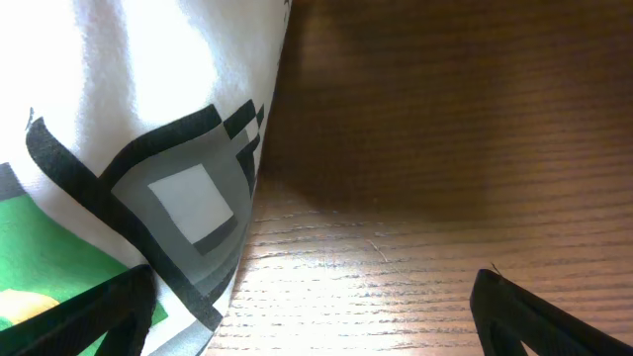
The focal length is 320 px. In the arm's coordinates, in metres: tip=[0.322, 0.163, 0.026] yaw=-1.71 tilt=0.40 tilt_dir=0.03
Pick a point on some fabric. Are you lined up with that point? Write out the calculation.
Fabric: at (136, 85)
Going straight down, the gripper lands at: (319, 258)
Error right in the image ≈ -0.038 m
Error up in the image ≈ 0.056 m
Image right, in the arm's axes = (cos(yaw), sin(yaw)) = (cos(-1.71), sin(-1.71)) = (-0.139, -0.990)
Image up, in the arm's axes = (-sin(yaw), cos(yaw)) = (0.990, -0.139)
Move = error right × image right + error up × image up = -0.038 × (-0.139, -0.990) + 0.056 × (0.990, -0.139) = (0.061, 0.030) m
Target = tip + move = (0.322, 0.163) + (0.061, 0.030) = (0.383, 0.193) m
Distance to move = √(0.061² + 0.030²) = 0.068 m
Lined up (within 0.02 m)? 0.068 ≥ 0.02, so no
